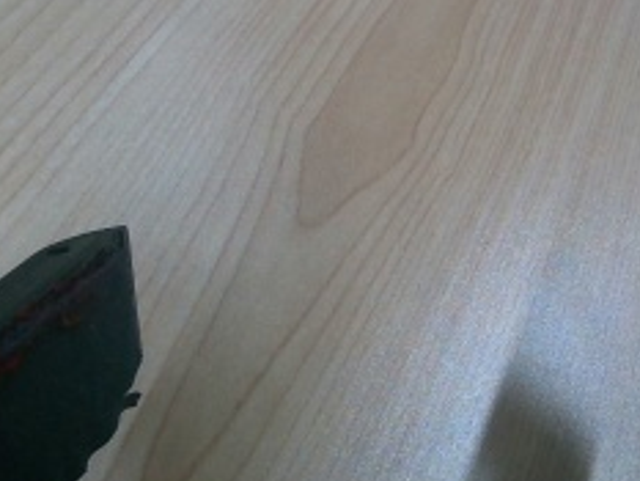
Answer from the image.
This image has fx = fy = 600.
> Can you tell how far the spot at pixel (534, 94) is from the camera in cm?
14.8 centimeters
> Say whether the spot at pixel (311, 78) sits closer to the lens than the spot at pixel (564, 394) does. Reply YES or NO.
NO
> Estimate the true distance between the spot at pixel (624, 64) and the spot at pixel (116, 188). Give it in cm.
13.3 centimeters
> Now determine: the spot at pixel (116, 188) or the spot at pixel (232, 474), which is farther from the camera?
The spot at pixel (116, 188)
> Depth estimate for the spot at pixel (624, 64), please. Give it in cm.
15.6 centimeters
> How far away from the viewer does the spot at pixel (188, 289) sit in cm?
11.7 centimeters
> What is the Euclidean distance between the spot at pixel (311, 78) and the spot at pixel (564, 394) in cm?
9.0 centimeters
